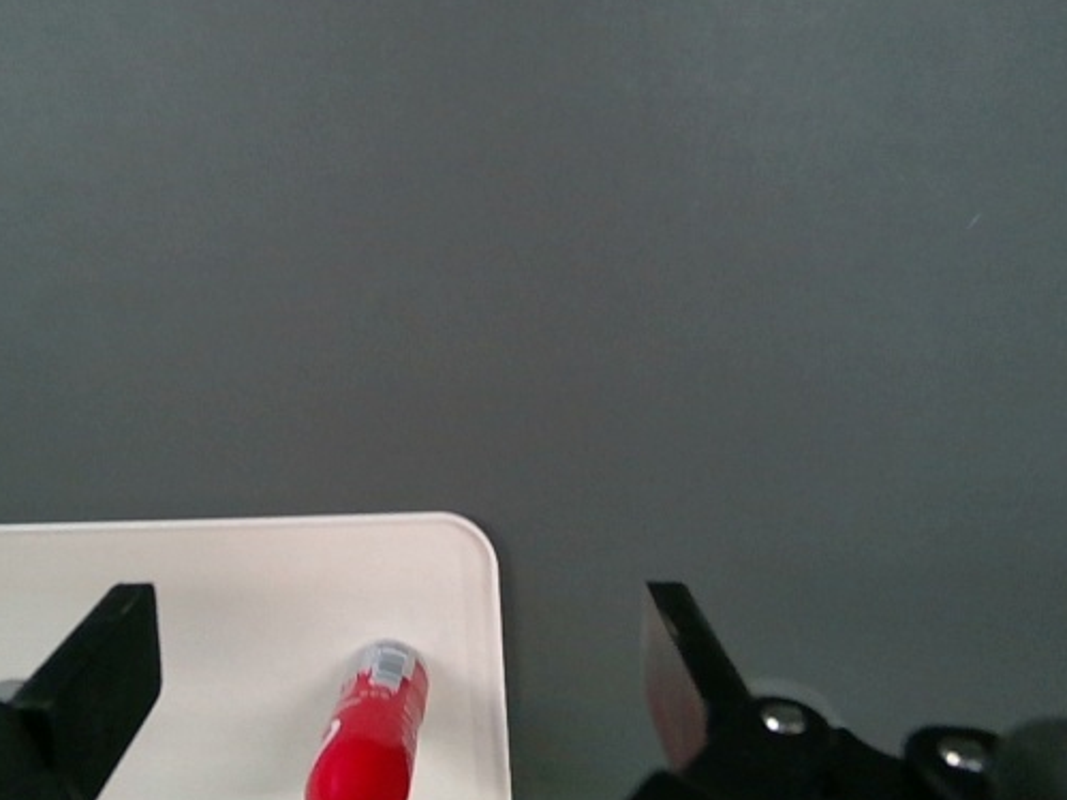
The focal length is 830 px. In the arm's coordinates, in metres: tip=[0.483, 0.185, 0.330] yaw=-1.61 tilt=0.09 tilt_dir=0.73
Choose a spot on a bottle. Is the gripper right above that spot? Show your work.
Bottle: at (364, 764)
Going straight down, the gripper lands at: (465, 365)
Offset right in the image ≈ -0.044 m
Offset up in the image ≈ -0.167 m
Image right, in the arm's axes = (cos(yaw), sin(yaw)) = (cos(-1.61), sin(-1.61)) = (-0.039, -0.999)
Image up, in the arm's axes = (-sin(yaw), cos(yaw)) = (0.999, -0.039)
Move = offset right * image right + offset up * image up = -0.044 * (-0.039, -0.999) + (-0.167) * (0.999, -0.039) = (-0.165, 0.050) m
Target = tip + move = (0.483, 0.185) + (-0.165, 0.050) = (0.318, 0.235) m
Length of the move = sqrt((-0.165)^2 + 0.050^2) = 0.172 m
Lined up (within 0.02 m)? 0.172 >= 0.02, so no
